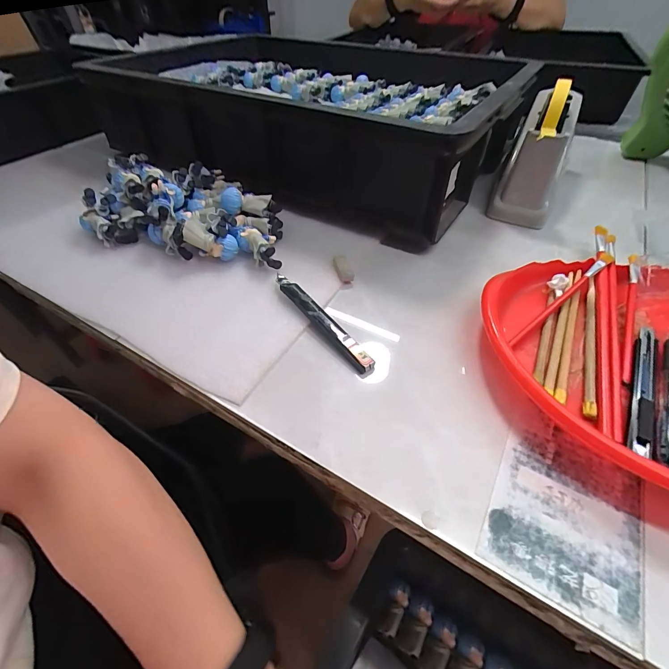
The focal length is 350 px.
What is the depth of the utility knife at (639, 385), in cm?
25.7
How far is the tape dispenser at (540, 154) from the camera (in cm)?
43.6
